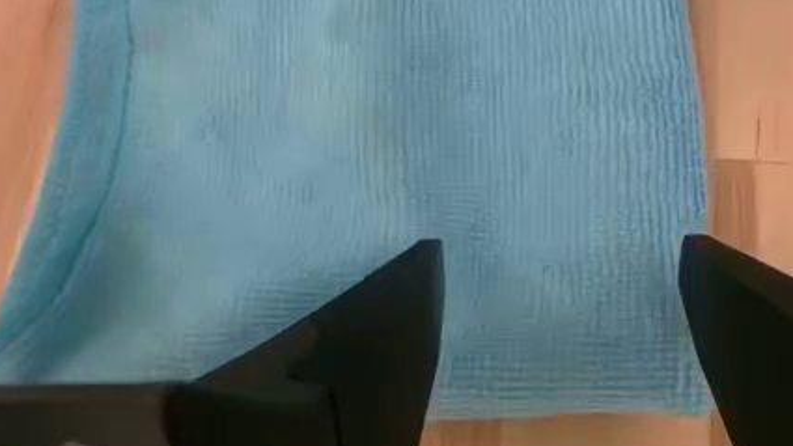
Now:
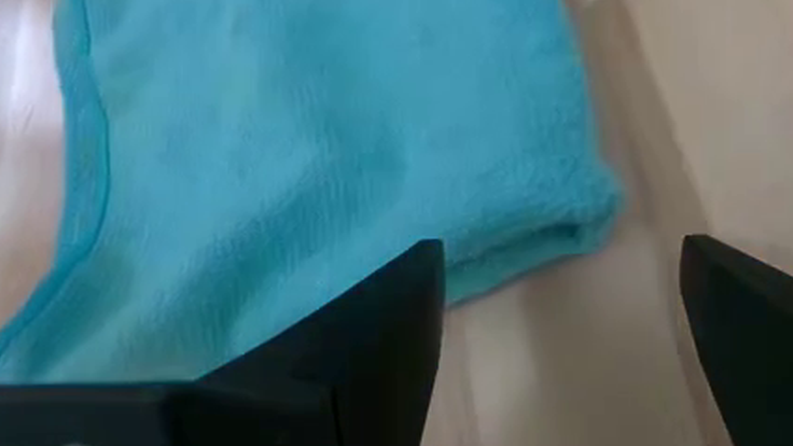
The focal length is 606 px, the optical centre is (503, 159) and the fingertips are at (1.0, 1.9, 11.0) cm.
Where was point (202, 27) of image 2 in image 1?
out of view
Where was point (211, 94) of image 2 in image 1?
[285, 87]
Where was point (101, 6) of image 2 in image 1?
out of view
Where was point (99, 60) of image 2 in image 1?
out of view
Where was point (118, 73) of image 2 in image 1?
[161, 1]
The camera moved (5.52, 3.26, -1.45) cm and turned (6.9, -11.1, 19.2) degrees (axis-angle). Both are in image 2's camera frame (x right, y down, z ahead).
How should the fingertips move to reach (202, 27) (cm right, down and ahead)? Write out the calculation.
In image 1: out of view, so can't triangulate
Depth ≈ 17.9 cm
Right of the camera = (x - centre x) · depth / focal length = (202 - 503) · 17.9 / 606 = -8.9 cm
Down from the camera = (y - centre y) · depth / focal length = (27 - 159) · 17.9 / 606 = -3.9 cm
From the fingertips = (right, down, depth) - fingertips = (-8.9, -3.9, 17.9) - (1.0, 1.9, 11.0) = (-9.9, -5.8, 6.9) cm
If I closed now, would that point be between the fingertips? no
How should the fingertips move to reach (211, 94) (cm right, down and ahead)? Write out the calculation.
In image 1: (285, 87)
Lens distortion: small
Without the rotation = (285, 87) rotated by (-6.9, 11.1, -19.2) degrees = (410, 214)
Shift in x = 410 - 211 = 199 px
Pixels from centre = 410 - 503 = -93 px
Depth = (focal length · move right - pixels from centre · move ahead) / shift = (606 · 5.52 - (-93) · (-1.45)) / 199 = (3345.12 - 134.85) / 199 = 3210.27 / 199 = 16.1 cm
Right of the camera = (x - centre x) · depth / focal length = (211 - 503) · 16.1 / 606 = -7.8 cm
Down from the camera = (y - centre y) · depth / focal length = (94 - 159) · 16.1 / 606 = -1.7 cm
From the fingertips = (right, down, depth) - fingertips = (-7.8, -1.7, 16.1) - (1.0, 1.9, 11.0) = (-8.8, -3.6, 5.1) cm
If I closed now, would that point be between the fingertips? no
